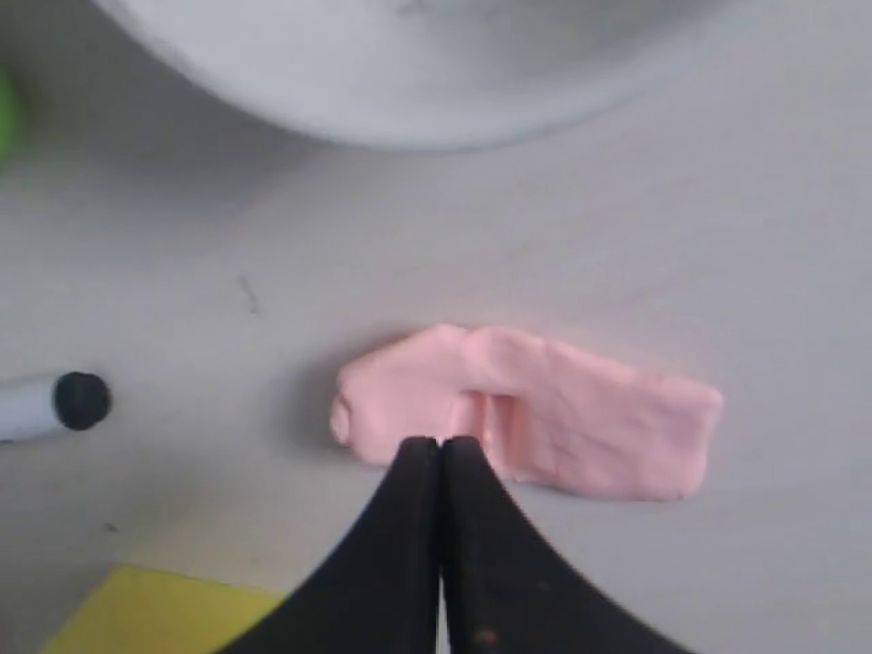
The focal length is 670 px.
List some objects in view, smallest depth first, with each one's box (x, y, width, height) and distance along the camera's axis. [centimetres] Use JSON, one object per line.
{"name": "white bowl", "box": [97, 0, 661, 150], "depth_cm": 10.9}
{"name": "pink cloth", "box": [331, 324, 392, 176], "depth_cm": 15.4}
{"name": "white marker", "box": [0, 372, 112, 72], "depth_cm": 17.2}
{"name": "yellow sponge", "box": [41, 567, 240, 87], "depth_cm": 18.3}

